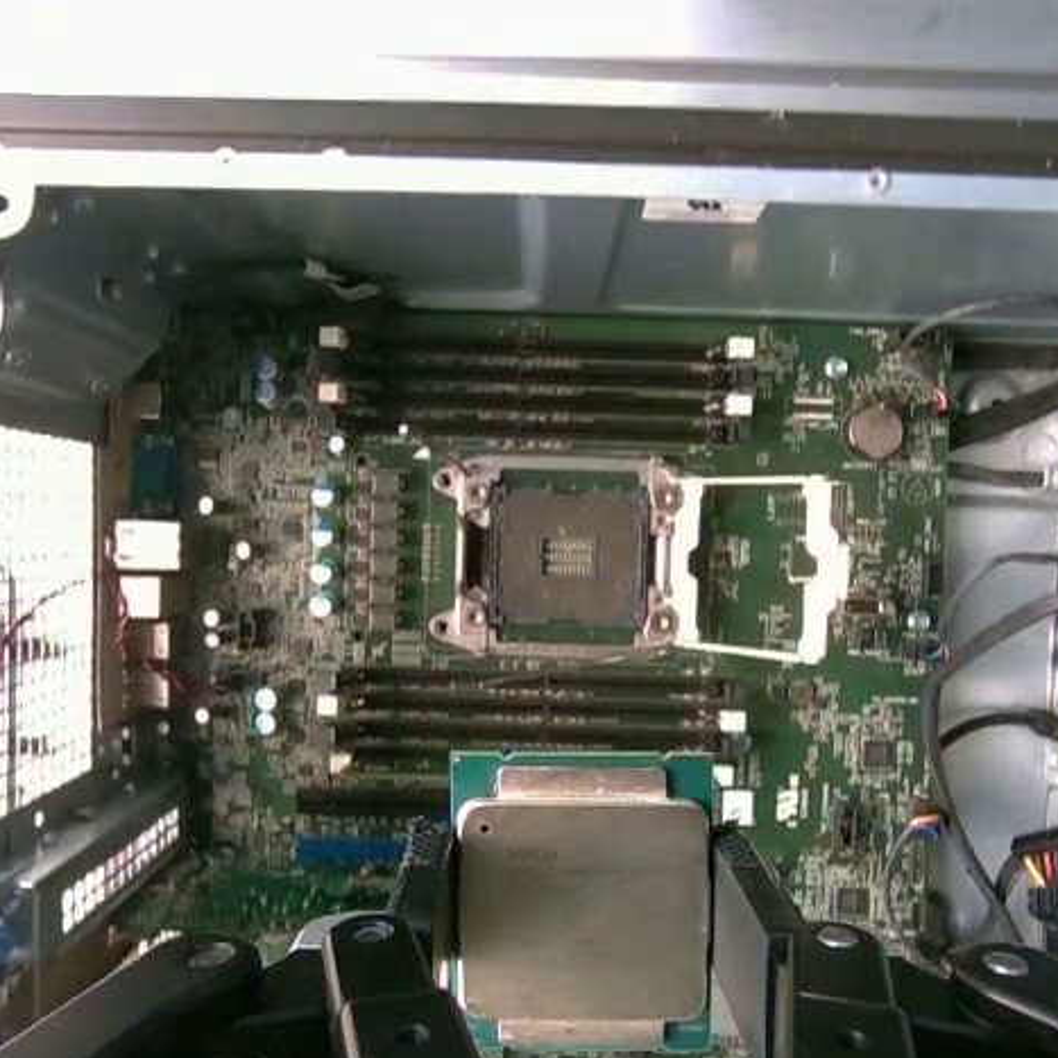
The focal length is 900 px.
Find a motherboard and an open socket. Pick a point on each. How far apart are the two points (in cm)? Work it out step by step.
Motherboard: at (837, 757), depth ≈ 34.5 cm
Open socket: at (558, 556), depth ≈ 34.1 cm
Offset in the image plane ≈ 13.3 cm
Depth offset = 34.5 - 34.1 = 0.4 cm
Straight-line distance = √(offset in the image plane² + depth offset²) = √(13.3² + 0.4²) = 13.3 cm
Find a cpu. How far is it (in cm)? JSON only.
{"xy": [581, 905], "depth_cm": 15.1}
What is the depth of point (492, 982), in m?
0.152
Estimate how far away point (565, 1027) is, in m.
0.152
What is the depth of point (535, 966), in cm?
15.2
